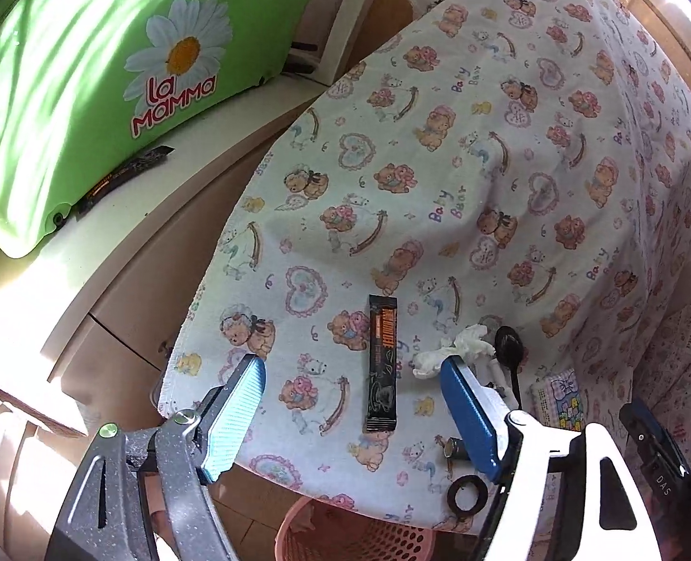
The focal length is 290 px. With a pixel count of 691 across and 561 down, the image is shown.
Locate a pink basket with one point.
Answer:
[353, 541]

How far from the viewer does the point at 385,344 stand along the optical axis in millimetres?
203

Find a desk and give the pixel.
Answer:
[519,165]

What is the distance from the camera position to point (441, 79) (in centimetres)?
20.8

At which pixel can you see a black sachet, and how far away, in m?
(384, 362), 0.197 m

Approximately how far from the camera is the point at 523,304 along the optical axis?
0.750 feet

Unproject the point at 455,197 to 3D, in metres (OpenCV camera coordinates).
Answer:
(0.086, -0.066, 0.210)

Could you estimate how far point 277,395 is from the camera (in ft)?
0.56

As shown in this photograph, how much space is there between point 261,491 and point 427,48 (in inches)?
28.49

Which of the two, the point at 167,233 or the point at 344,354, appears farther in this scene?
the point at 167,233

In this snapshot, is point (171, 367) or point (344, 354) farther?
point (344, 354)

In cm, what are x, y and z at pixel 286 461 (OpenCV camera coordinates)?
(-3.7, 11.1, 15.1)

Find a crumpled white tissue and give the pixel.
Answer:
[452,349]

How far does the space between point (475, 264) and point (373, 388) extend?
0.432ft

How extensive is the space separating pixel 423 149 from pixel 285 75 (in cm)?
27.4

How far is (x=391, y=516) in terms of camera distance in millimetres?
149

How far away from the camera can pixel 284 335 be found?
192mm

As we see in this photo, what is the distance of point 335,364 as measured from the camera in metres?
0.19

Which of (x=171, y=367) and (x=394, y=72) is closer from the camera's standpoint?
(x=171, y=367)

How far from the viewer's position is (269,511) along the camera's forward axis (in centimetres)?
42.5
